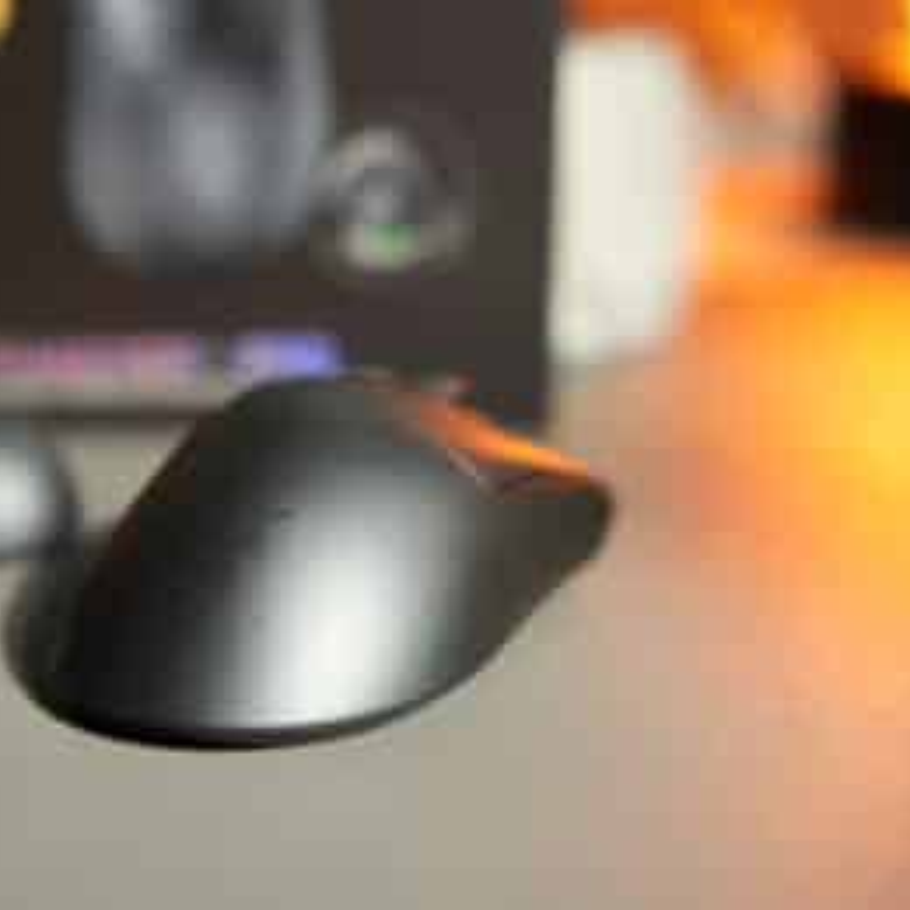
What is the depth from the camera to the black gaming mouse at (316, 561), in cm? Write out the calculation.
Edges: (53, 568), (578, 568)
True size across the view: about 9.5 cm
Size in pixels = 578 - 53 = 525 px
Focal length: about 2310 px
Distance = focal length * true size / size in pixels = 2310 * 9.5 / 525 = 41.8 cm
